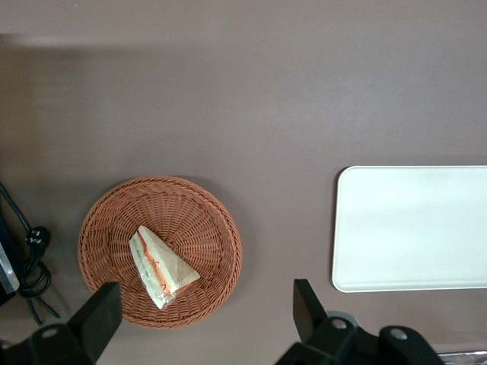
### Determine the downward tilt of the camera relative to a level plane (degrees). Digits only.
80

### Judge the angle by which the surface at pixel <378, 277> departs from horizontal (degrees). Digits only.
1

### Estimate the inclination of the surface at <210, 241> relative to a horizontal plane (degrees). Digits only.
4

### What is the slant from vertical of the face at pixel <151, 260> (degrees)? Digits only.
50

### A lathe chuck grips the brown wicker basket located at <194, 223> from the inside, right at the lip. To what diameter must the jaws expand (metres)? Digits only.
0.273

